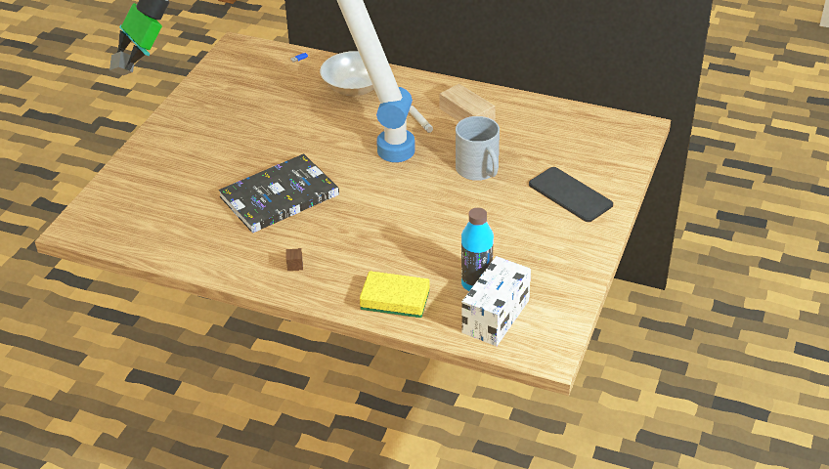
**Question:** So how far away from us is the book located at (x=278, y=192) in this picture (m)?
**Answer:** 2.26

**Question:** Need the box located at (x=496, y=301)'s length. (Unit: m)
**Answer:** 0.14

**Question:** Work out how far the bowl located at (x=346, y=74) is from the box located at (x=496, y=301). (Unit: m)
**Answer:** 0.81

**Question:** How much does the book located at (x=278, y=192) measure along its longest side (m)?
**Answer:** 0.19

**Question:** Which of the box located at (x=496, y=301) or the block located at (x=464, y=104) is the shorter distance from the camera?
**Answer:** box

**Question:** Compute the depth of the bowl located at (x=346, y=74) in camera coordinates. (Unit: m)
**Answer:** 2.56

